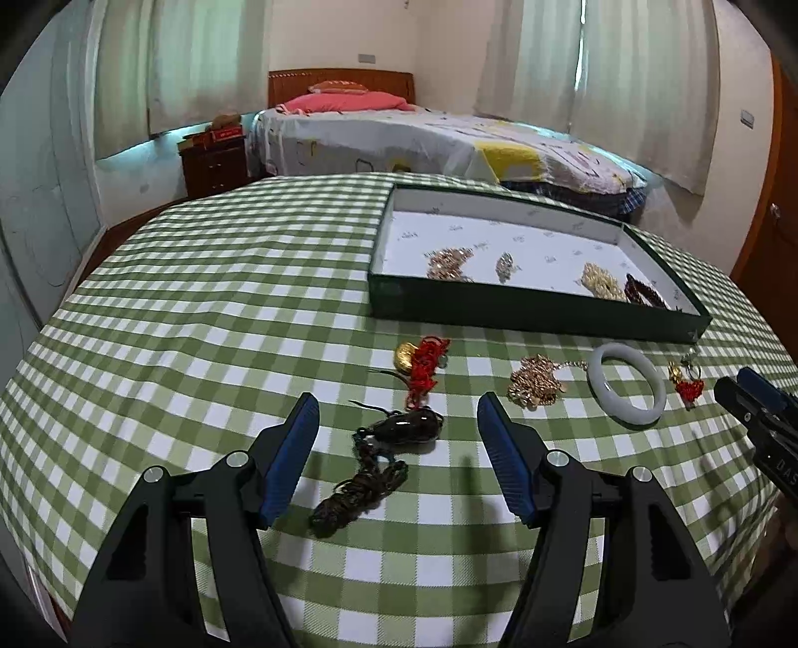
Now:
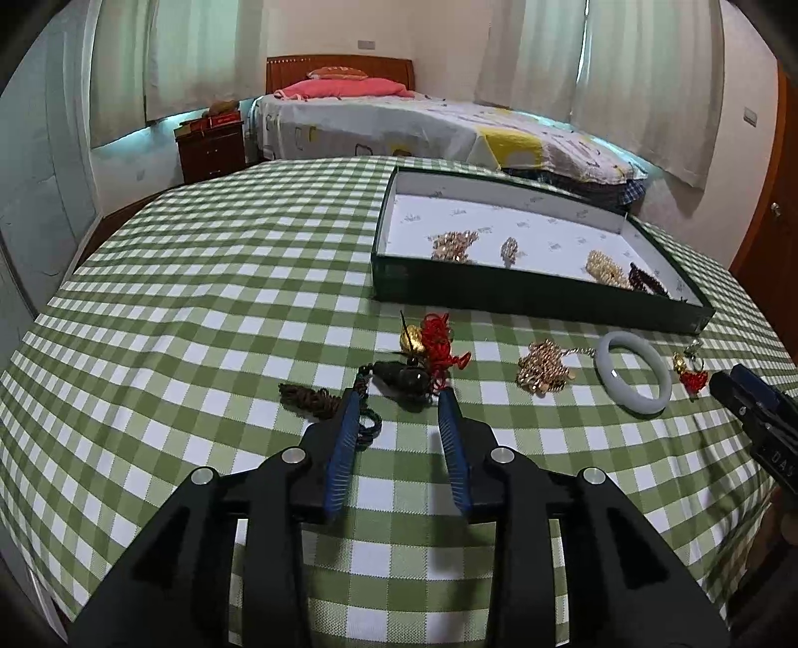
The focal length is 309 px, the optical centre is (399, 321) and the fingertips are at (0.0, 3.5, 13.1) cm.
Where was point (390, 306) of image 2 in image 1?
[385, 323]
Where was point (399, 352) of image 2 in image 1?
[392, 369]
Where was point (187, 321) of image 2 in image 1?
[190, 337]
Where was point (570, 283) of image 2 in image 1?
[564, 297]
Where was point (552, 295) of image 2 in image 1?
[546, 310]
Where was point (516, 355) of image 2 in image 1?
[509, 369]
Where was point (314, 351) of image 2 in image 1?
[312, 367]
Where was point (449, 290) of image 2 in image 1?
[444, 307]
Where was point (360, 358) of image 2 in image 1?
[355, 374]
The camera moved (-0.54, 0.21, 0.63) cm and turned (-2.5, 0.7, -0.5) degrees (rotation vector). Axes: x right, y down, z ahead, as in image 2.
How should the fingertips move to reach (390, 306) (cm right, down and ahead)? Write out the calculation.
In image 1: (385, 323)
Lens distortion: small
Corrected for the turn = (385, 323) rotated by (2.5, -0.7, 0.5) degrees = (381, 309)
Disparity in x = 381 - 390 = -9 px, too small to triangulate
Depth ≈ 20.0 cm
Right of the camera = (x - centre x) · depth / focal length = (390 - 399) · 20.0 / 309 = -0.6 cm
Down from the camera = (y - centre y) · depth / focal length = (306 - 321) · 20.0 / 309 = -1.0 cm
Offset = (right, down, depth) - fingertips = (-0.6, -1.0, 20.0) - (0.0, 3.5, 13.1) = (-0.6, -4.5, 6.9) cm
If I closed now, would that point be between the fingertips? no
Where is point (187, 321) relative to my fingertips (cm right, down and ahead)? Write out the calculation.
In image 1: (190, 337)
Lens distortion: too large to triangulate
Depth ≈ 17.4 cm
Right of the camera ≈ -14.5 cm
Down from the camera ≈ 0.0 cm
Offset = (right, down, depth) - fingertips = (-14.5, 0.0, 17.4) - (0.0, 3.5, 13.1) = (-14.5, -3.5, 4.3) cm
If I closed now, would that point be between the fingertips? no
